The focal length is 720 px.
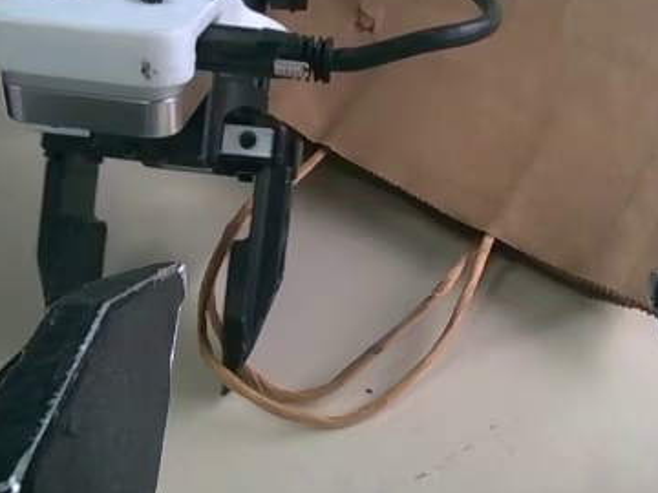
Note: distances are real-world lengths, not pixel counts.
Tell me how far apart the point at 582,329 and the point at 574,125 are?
0.077m

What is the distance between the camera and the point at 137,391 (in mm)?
85

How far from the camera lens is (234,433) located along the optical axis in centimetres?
22.7

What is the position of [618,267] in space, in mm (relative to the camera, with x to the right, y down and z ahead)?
(99, 7, 242)

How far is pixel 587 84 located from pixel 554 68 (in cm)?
1.4

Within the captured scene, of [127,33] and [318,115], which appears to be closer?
[127,33]

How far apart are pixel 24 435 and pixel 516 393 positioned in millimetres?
194

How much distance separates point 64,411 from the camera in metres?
0.066

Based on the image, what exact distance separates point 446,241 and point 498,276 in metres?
0.023

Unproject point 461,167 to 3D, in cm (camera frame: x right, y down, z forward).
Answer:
(5.0, -3.0, 26.7)

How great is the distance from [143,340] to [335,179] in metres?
0.200

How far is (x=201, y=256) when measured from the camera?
262 millimetres

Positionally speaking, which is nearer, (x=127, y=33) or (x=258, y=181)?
(x=127, y=33)

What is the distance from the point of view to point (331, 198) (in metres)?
0.277

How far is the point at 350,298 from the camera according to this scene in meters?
0.253

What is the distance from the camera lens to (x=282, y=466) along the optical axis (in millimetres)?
221

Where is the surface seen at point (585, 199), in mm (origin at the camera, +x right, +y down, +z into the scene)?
(92, -17, 254)

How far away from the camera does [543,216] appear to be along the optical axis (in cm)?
25.4

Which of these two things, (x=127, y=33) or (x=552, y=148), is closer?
(x=127, y=33)

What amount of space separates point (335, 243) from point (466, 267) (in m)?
0.048

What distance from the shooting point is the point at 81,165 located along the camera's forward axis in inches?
8.81
